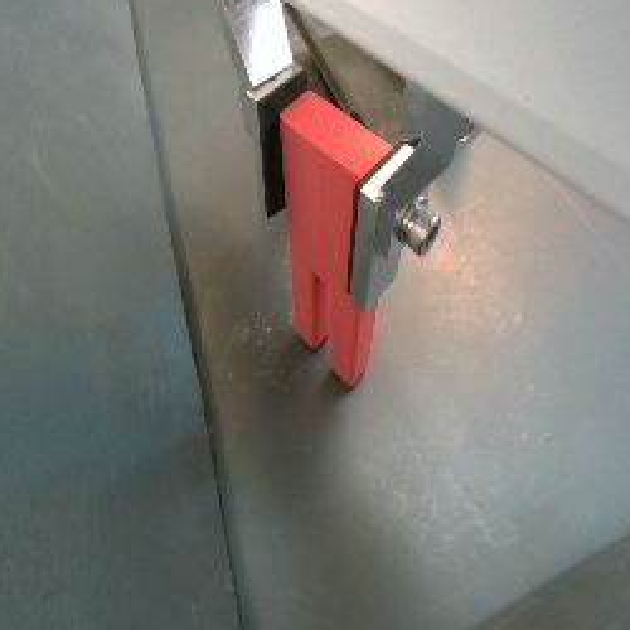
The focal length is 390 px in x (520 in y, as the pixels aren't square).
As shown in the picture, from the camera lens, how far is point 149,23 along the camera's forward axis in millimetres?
360

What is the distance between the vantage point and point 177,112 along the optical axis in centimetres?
30.2

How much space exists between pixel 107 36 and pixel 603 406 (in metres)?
0.380

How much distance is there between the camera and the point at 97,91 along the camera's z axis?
0.831ft

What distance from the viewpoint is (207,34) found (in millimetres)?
350

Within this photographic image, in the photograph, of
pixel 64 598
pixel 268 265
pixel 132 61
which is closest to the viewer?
pixel 64 598

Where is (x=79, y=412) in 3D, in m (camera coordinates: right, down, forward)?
(-0.088, 0.027, 0.144)

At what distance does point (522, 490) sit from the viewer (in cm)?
18.1

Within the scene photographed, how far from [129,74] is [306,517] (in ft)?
0.908

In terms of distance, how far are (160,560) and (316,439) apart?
80 mm

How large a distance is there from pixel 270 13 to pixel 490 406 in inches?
6.49

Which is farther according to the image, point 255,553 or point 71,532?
point 255,553

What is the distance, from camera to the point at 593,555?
16.8cm

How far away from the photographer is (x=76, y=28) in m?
0.276

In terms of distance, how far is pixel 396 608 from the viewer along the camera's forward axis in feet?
0.528

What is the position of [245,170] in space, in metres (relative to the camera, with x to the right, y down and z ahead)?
(-0.049, -0.076, 0.274)

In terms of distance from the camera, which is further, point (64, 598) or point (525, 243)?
point (525, 243)

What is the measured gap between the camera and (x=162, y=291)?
20.5 cm

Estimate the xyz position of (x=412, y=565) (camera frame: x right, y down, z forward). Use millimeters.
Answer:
(41, 80, 168)

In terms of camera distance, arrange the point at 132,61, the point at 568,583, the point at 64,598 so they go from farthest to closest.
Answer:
the point at 132,61, the point at 568,583, the point at 64,598

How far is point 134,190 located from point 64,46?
102mm

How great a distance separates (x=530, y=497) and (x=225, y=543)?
0.136 metres

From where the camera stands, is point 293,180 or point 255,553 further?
point 255,553
